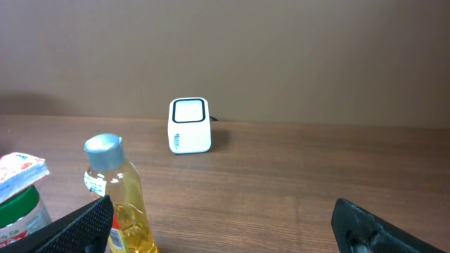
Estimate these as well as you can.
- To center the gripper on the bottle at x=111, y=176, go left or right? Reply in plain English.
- With the gripper as reference, the bottle at x=111, y=176 sits to the left.
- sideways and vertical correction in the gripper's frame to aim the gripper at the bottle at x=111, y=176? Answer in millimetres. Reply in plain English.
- The alignment correction needed for the bottle at x=111, y=176 in the gripper's frame is 102 millimeters to the left and 57 millimeters down.
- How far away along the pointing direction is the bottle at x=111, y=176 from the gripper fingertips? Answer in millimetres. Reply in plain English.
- The gripper's remaining advance to be level with the bottle at x=111, y=176 is 96 millimeters.
